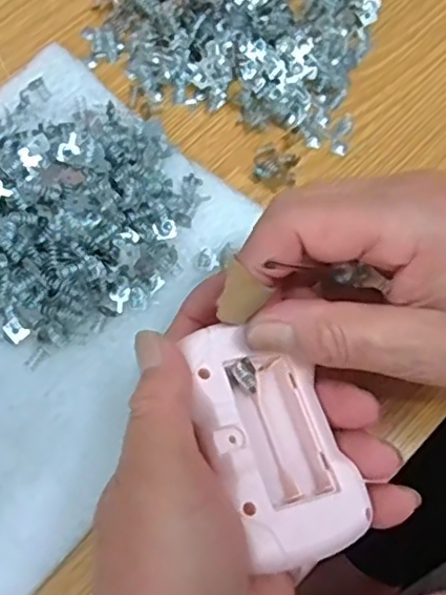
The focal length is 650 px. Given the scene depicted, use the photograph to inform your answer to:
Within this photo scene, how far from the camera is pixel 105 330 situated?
0.291 metres

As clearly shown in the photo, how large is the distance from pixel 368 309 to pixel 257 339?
0.129 feet

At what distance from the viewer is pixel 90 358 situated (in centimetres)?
28.6

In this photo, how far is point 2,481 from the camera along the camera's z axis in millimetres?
266

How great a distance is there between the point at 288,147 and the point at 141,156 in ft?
0.264

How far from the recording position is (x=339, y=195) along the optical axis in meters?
0.228

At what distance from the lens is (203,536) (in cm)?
19.5

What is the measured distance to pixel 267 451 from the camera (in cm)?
24.0

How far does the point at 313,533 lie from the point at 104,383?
112 mm

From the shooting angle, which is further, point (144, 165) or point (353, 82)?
point (353, 82)

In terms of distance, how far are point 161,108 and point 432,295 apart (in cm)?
19.0

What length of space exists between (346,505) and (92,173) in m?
0.173

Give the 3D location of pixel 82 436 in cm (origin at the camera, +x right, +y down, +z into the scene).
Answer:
(-6.1, 6.0, 27.6)

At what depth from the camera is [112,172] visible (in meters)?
0.297

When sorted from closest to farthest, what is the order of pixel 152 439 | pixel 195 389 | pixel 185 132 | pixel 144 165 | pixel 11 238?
pixel 152 439
pixel 195 389
pixel 11 238
pixel 144 165
pixel 185 132

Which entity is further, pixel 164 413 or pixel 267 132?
pixel 267 132

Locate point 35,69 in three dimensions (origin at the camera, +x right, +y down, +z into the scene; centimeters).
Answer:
(-10.1, -12.2, 33.8)

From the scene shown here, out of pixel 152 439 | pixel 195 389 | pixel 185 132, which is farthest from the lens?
pixel 185 132

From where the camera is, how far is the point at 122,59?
0.354m

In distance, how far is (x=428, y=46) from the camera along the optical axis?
15.28 inches

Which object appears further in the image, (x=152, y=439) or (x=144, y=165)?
(x=144, y=165)

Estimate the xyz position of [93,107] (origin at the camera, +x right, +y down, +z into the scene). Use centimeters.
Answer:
(-6.7, -9.8, 33.0)
